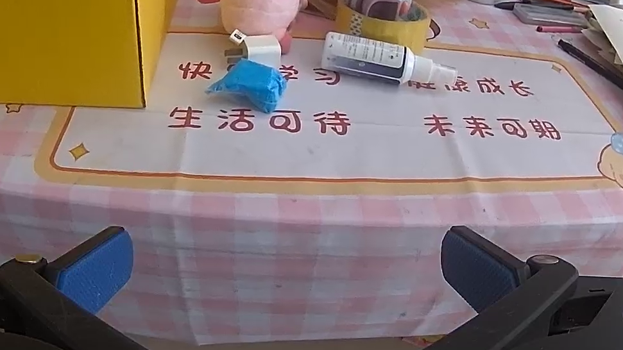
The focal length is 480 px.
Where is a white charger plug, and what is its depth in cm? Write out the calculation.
Location: (256, 50)
Edge pixels: (232, 42), (281, 53)
Size in the image = √((281 - 232)² + (53 - 42)²) = 50 px
True size ≈ 4.1 cm
Distance = focal length · true size / size in the image = 480 · 4.1 / 50 = 39.4 cm
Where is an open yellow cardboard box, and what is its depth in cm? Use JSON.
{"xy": [21, 24], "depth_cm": 29.5}
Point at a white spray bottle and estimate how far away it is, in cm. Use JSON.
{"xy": [374, 59], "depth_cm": 39.0}
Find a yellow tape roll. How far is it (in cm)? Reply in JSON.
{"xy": [382, 27], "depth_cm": 40.9}
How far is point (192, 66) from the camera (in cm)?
39.9
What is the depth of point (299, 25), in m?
0.474
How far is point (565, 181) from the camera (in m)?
0.329
